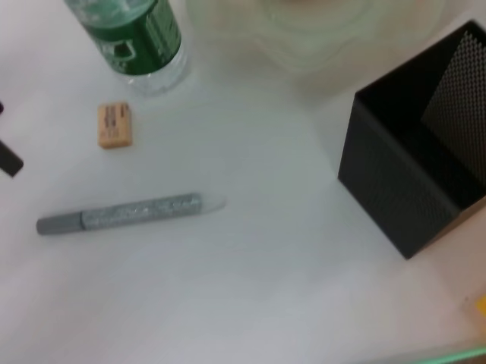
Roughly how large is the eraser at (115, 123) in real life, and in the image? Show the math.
Actual span ≈ 3.4 cm
Endpoints: (115, 103), (115, 147)
Apparent span = 147 - 103 = 44 px
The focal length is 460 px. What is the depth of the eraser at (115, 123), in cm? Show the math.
Distance from the camera = focal length × actual span / apparent span = 460 × 3.4 / 44 = 35.5 cm
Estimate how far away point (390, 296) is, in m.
0.28
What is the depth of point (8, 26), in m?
0.40
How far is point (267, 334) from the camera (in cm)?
28.4
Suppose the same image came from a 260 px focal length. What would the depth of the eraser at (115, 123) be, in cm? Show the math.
Distance from the camera = focal length × actual span / apparent span = 260 × 3.4 / 44 = 20.1 cm
